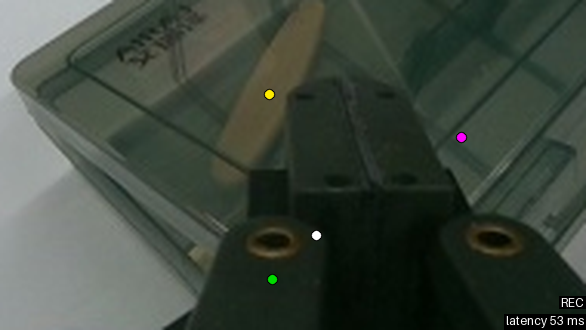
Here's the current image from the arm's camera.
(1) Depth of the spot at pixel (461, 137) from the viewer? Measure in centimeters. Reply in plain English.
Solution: The distance between the lens and the spot at pixel (461, 137) is 23.1 cm.
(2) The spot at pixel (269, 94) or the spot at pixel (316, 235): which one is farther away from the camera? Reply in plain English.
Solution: Comparing the spot at pixel (269, 94) with the spot at pixel (316, 235), the object at greater depth is the spot at pixel (269, 94).
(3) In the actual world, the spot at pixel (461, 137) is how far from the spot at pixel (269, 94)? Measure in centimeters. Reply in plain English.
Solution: The Euclidean distance from the spot at pixel (461, 137) to the spot at pixel (269, 94) measures 6.7 cm.
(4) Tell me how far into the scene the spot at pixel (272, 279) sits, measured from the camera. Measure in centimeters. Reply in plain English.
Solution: The distance from the camera to the spot at pixel (272, 279) is 6.7 cm.
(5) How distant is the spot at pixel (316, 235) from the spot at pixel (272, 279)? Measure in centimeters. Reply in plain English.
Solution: distance from the spot at pixel (272, 279) to the spot at pixel (316, 235) is roughly 0.8 cm
